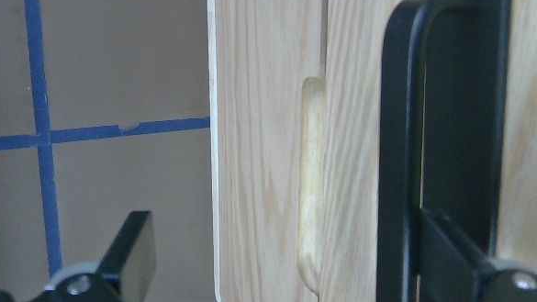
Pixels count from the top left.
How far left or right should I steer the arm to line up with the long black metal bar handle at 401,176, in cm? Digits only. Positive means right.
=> 3.6
